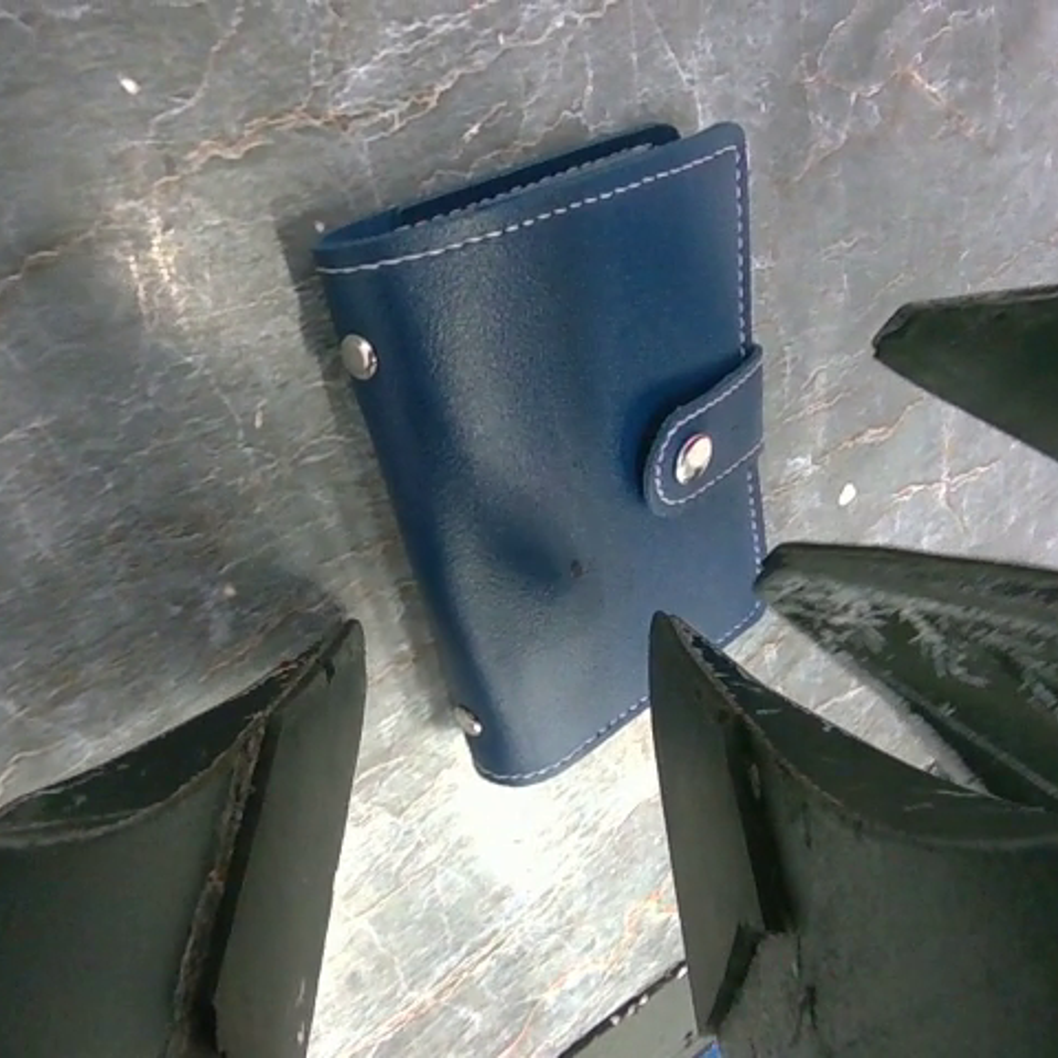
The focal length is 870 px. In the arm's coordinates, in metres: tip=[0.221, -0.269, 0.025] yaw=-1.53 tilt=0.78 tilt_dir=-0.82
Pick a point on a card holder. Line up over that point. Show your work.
Card holder: at (552, 353)
Where the gripper would land: (499, 644)
Error right in the picture ≈ 0.008 m
Error up in the picture ≈ 0.050 m
Picture right, in the arm's axes = (cos(yaw), sin(yaw)) = (cos(-1.53), sin(-1.53)) = (0.041, -0.999)
Picture up, in the arm's axes = (-sin(yaw), cos(yaw)) = (0.999, 0.041)
Move = error right * picture right + error up * picture up = 0.008 * (0.041, -0.999) + 0.050 * (0.999, 0.041) = (0.050, -0.006) m
Target = tip + move = (0.221, -0.269) + (0.050, -0.006) = (0.271, -0.275) m
Length of the move = sqrt(0.050^2 + (-0.006)^2) = 0.050 m
Lined up before moving (within 0.02 m)? 0.050 >= 0.02, so no
